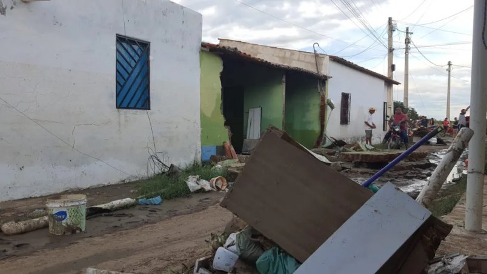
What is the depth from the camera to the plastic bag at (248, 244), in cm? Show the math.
Opposite edges: (249, 226), (249, 262)
Physical size across the line of sight ≈ 29.1 cm
Size in the image = 262 - 226 = 36 px
Focal length ≈ 360 px
Distance from the camera = focal length × physical size / size in the image = 360 × 29.1 / 36 = 291.0 cm
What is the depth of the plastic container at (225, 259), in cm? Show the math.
Opposite edges: (225, 248), (215, 270)
Physical size across the line of sight ≈ 19.4 cm
Size in the image = √((225 - 215)² + (270 - 248)²) = 24 px
Distance from the camera = focal length × physical size / size in the image = 360 × 19.4 / 24 = 291.0 cm
